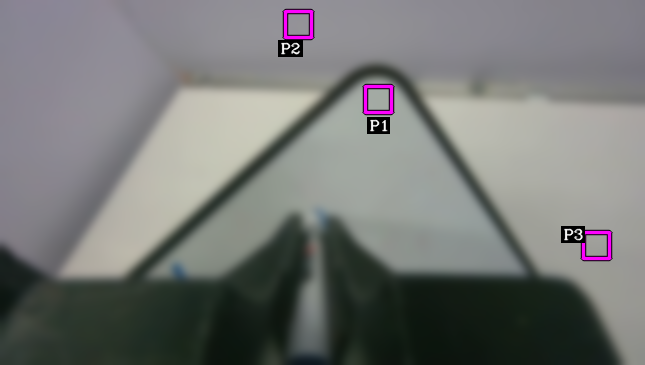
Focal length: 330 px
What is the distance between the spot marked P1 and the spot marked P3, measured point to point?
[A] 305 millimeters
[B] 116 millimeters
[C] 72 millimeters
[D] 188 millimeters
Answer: [A]
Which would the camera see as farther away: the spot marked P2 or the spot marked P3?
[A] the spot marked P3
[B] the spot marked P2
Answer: [B]
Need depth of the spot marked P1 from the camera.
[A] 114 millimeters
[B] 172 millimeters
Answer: [B]
